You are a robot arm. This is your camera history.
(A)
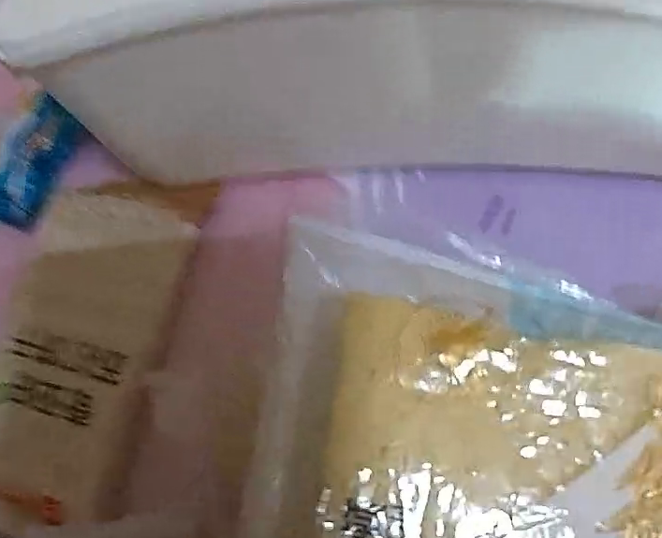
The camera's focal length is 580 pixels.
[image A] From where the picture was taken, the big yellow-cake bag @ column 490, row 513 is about 9.9 centimeters away.
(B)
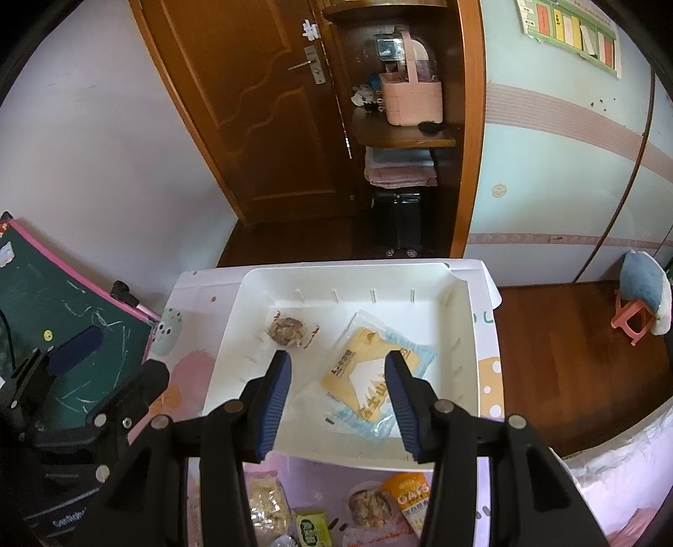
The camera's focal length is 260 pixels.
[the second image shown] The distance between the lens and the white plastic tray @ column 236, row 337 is 33.5 centimeters.
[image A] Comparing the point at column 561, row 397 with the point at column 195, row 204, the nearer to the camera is the point at column 561, row 397.
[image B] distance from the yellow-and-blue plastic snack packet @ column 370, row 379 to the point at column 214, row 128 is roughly 143.4 centimeters
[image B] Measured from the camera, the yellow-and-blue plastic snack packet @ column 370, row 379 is 30.6 centimeters away.
